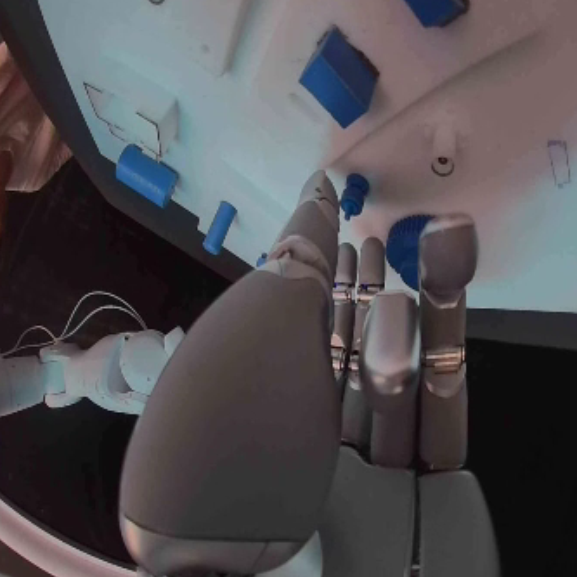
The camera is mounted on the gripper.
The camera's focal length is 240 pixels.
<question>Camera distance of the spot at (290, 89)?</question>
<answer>88 mm</answer>
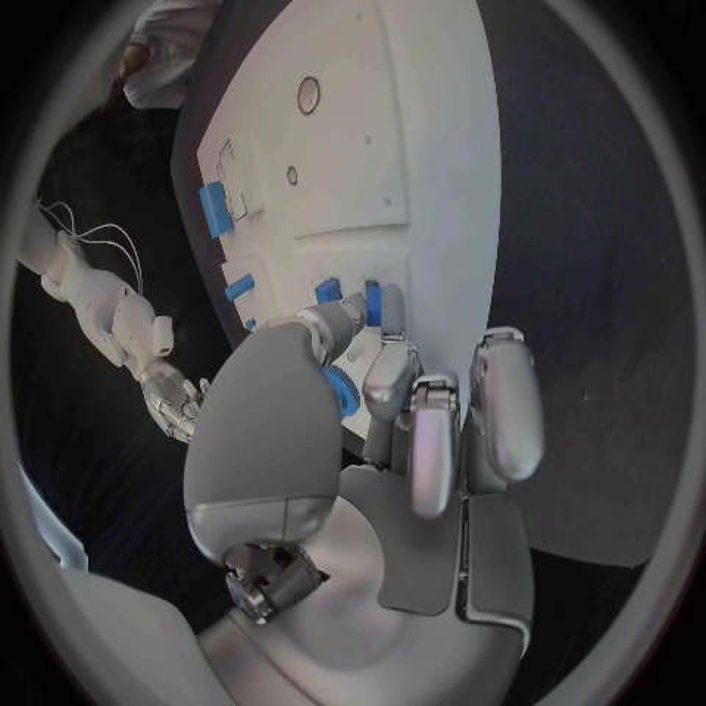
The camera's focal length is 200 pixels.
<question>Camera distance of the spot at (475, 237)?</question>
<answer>88 mm</answer>
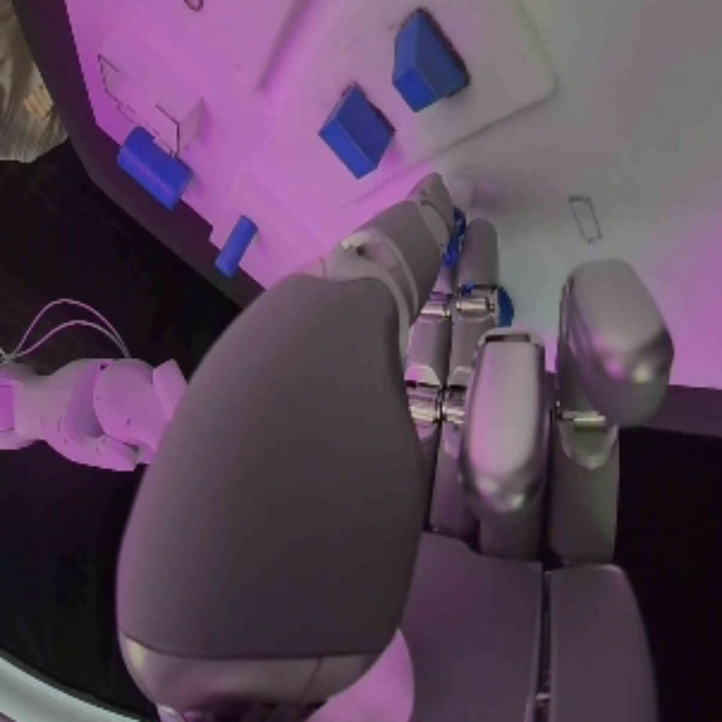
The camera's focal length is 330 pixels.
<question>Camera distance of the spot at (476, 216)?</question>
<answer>129 mm</answer>
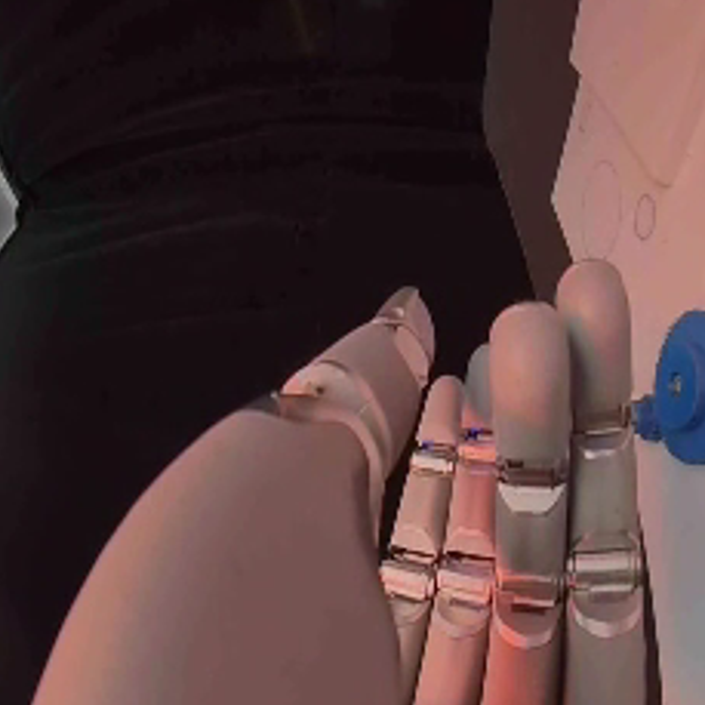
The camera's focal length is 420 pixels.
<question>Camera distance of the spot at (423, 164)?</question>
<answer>1033 mm</answer>
